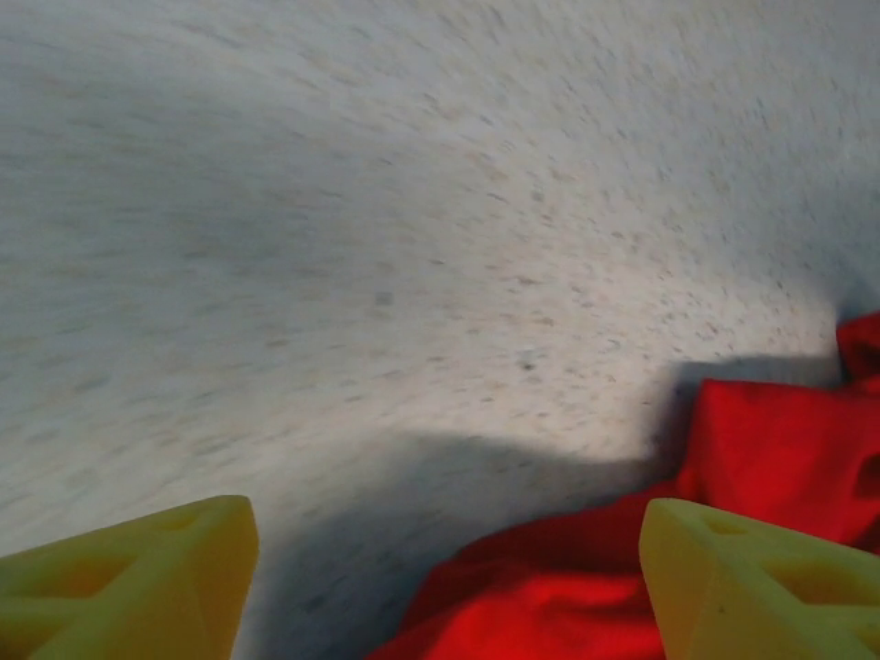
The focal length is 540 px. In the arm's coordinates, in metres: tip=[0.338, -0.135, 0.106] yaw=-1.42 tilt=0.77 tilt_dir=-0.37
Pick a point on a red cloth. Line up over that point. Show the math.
Red cloth: at (784, 454)
Where the gripper would land: (325, 477)
Gap right in the image ≈ 0.186 m
Gap up in the image ≈ 0.005 m
Image right, in the arm's axes = (cos(yaw), sin(yaw)) = (cos(-1.42), sin(-1.42)) = (0.150, -0.989)
Image up, in the arm's axes = (-sin(yaw), cos(yaw)) = (0.989, 0.150)
Move = gap right * image right + gap up * image up = 0.186 * (0.150, -0.989) + 0.005 * (0.989, 0.150) = (0.033, -0.183) m
Target = tip + move = (0.338, -0.135) + (0.033, -0.183) = (0.371, -0.318) m
Length of the move = sqrt(0.033^2 + (-0.183)^2) = 0.186 m
Already lined up (within 0.02 m)? 0.186 >= 0.02, so no
